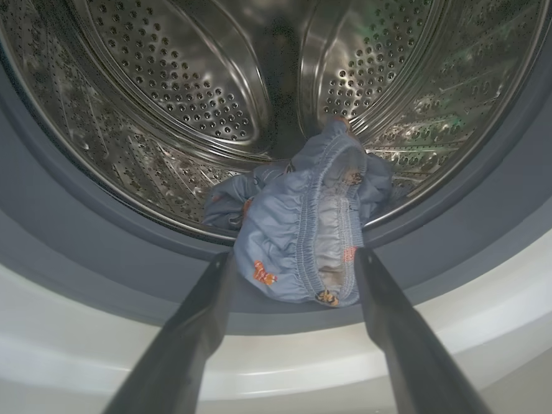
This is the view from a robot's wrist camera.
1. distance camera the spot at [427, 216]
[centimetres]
23.7 cm or so.
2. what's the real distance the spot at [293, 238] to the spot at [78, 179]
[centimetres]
It's about 14.0 cm.
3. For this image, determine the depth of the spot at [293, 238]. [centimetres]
21.0 cm.
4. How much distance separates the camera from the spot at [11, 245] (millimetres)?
I'd say 144 mm.
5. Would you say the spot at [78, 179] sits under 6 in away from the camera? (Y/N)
N
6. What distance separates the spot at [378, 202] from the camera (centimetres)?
The spot at [378, 202] sits about 28.4 cm away.
